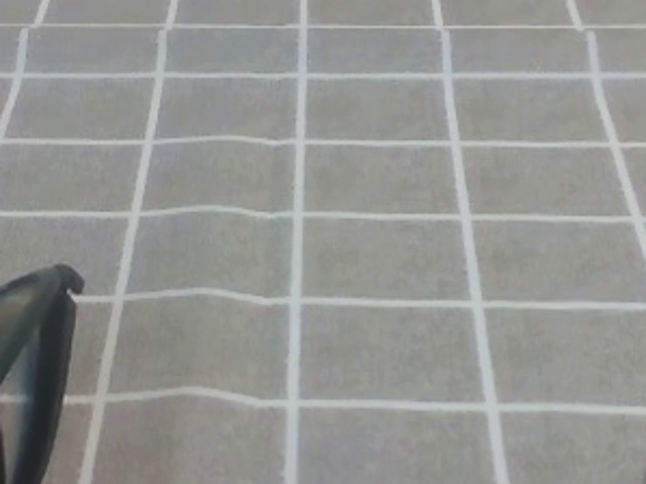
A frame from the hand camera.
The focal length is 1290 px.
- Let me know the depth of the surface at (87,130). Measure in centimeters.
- 41.8 centimeters.
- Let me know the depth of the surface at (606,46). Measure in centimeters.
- 46.8 centimeters.
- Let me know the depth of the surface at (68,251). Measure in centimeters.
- 36.7 centimeters.
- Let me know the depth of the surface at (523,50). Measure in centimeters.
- 46.5 centimeters.
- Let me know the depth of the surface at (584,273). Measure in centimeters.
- 36.4 centimeters.
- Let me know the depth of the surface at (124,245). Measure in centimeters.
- 36.9 centimeters.
